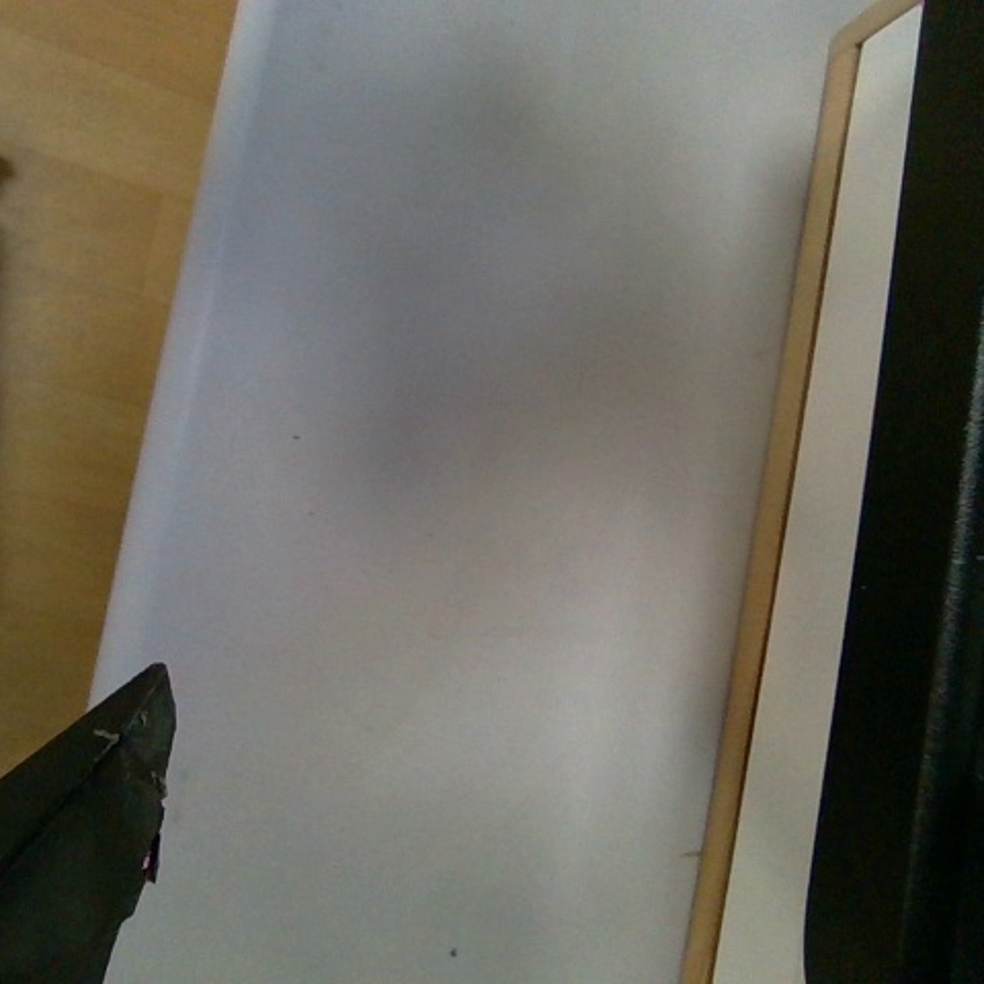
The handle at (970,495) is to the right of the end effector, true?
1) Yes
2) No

1)

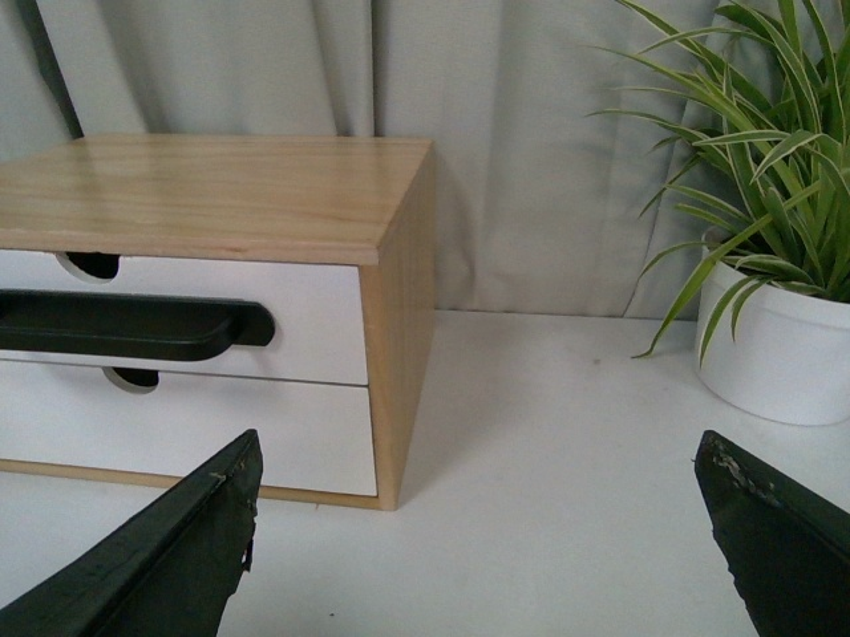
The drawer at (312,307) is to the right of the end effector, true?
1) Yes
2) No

2)

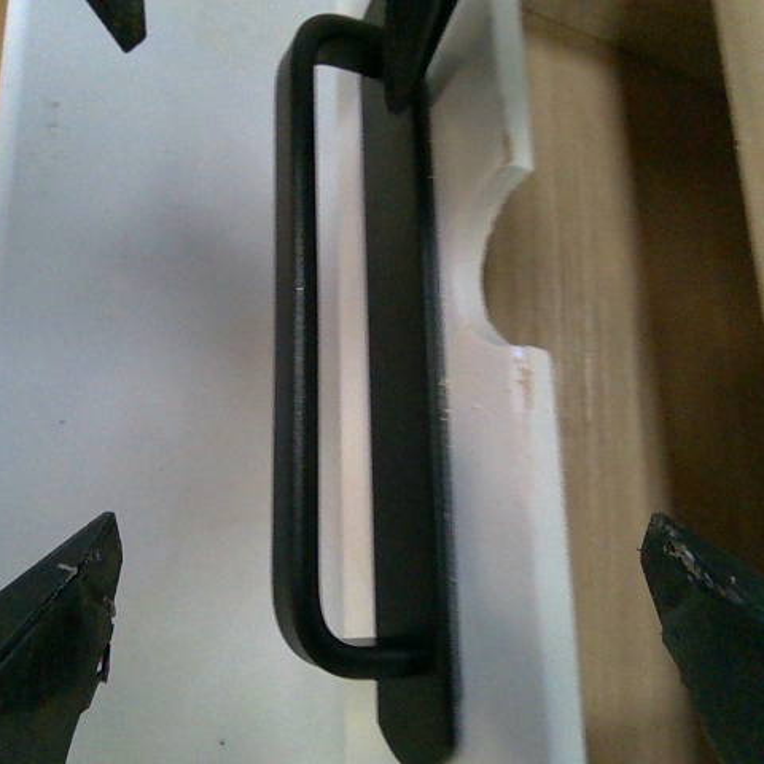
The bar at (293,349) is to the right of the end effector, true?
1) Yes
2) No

2)

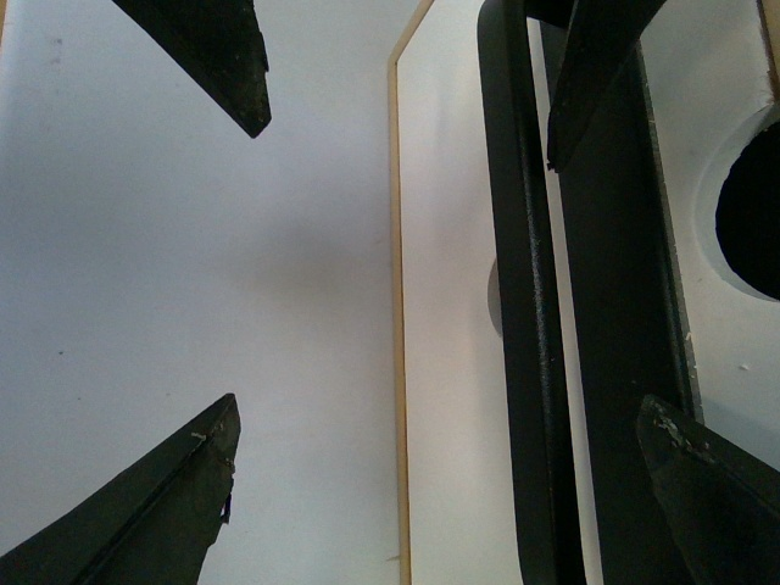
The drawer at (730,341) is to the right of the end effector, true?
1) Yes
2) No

1)

